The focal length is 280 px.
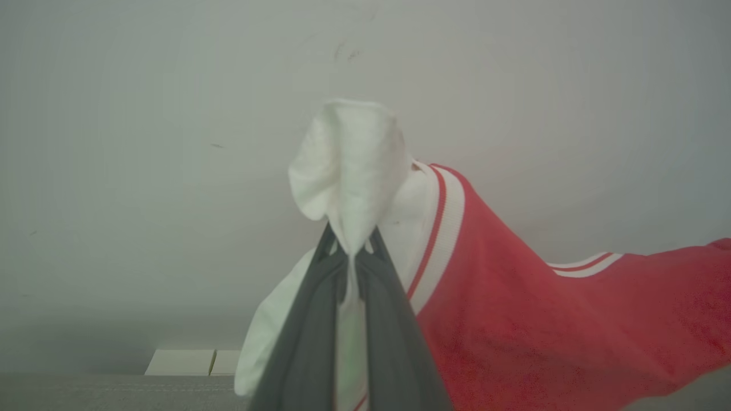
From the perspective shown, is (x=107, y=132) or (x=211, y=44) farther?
(x=107, y=132)

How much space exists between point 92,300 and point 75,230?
0.326 ft

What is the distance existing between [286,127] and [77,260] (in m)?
0.329

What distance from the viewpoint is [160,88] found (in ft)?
0.817

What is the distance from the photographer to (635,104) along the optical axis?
0.276 meters

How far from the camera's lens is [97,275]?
0.346m

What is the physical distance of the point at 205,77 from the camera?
0.810 feet

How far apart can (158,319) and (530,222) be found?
510mm

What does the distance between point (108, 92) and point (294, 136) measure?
0.174 meters

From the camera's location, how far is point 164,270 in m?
0.354

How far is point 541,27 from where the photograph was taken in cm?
23.8

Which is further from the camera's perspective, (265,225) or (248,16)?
(265,225)

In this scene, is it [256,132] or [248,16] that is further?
[256,132]

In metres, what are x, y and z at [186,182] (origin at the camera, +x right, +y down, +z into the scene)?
(-0.190, -0.016, 0.298)

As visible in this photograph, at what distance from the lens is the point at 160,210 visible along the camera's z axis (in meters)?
0.315

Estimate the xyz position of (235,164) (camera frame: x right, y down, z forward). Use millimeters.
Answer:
(-133, -34, 290)

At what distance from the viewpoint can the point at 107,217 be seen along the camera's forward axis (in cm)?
31.7

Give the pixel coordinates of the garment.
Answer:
(542,319)
